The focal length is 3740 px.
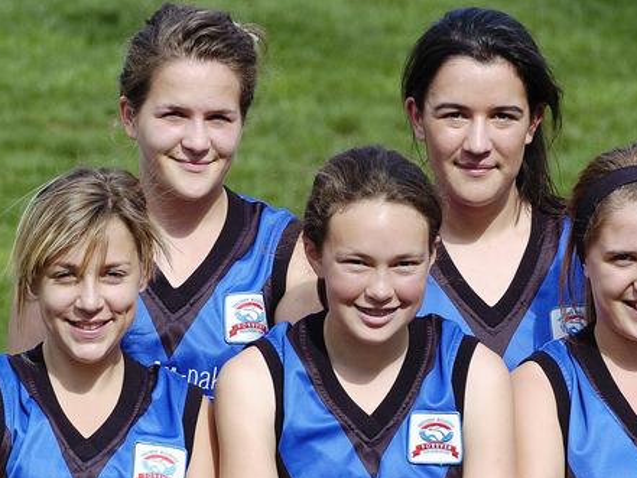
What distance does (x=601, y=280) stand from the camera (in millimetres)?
9896

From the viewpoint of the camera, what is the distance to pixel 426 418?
31.8 feet

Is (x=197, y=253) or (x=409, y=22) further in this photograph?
(x=409, y=22)

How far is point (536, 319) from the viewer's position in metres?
10.8

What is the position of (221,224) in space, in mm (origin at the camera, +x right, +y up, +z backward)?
(-282, 42, -10912)

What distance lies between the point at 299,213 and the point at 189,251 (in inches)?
349

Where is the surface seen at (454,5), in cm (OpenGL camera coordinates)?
(92, 158, -2532)

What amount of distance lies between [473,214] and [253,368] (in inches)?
58.2

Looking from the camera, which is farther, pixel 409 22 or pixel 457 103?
pixel 409 22

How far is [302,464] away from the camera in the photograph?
9.62 m

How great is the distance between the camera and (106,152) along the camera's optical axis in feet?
71.9

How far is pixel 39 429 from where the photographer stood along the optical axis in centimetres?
963

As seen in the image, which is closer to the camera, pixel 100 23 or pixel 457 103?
pixel 457 103

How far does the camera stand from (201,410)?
9.90 metres

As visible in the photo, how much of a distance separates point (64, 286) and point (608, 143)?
13079 mm

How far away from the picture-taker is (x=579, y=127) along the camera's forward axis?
22869mm

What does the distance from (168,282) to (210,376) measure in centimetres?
30

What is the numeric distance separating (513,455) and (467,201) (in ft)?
4.13

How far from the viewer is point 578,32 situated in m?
25.1

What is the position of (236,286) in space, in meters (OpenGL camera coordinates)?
(-0.24, -0.14, -10.73)

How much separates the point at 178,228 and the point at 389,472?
1502mm
